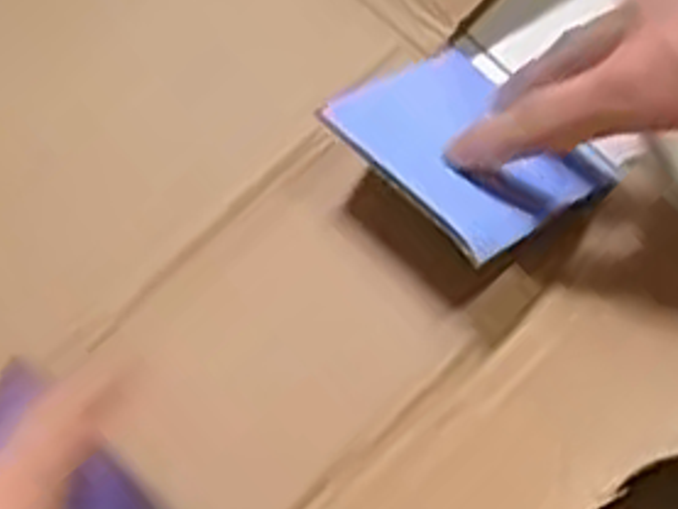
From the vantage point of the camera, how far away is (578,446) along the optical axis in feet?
1.47

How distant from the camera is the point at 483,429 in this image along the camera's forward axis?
1.511ft

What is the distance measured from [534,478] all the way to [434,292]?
0.08 meters

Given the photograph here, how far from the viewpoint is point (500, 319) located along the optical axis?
48.3 cm

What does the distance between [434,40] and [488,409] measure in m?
0.14

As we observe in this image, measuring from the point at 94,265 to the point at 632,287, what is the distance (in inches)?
7.37

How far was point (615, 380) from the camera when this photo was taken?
45.6 cm

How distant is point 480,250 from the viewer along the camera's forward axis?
460 millimetres

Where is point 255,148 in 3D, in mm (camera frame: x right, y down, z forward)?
(-30, -38, 530)

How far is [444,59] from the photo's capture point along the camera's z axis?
0.52m

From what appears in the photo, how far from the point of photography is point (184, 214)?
1.725 feet

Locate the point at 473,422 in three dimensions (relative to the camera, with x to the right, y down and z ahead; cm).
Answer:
(4.2, 5.2, 46.4)

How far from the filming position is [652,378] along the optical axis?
453 millimetres

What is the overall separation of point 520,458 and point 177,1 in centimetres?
22.3

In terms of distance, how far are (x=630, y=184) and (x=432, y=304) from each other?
8.2cm

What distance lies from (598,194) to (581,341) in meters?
0.06

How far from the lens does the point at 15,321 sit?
51.7cm

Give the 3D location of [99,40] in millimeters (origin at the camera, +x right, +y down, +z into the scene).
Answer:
(-89, -80, 558)
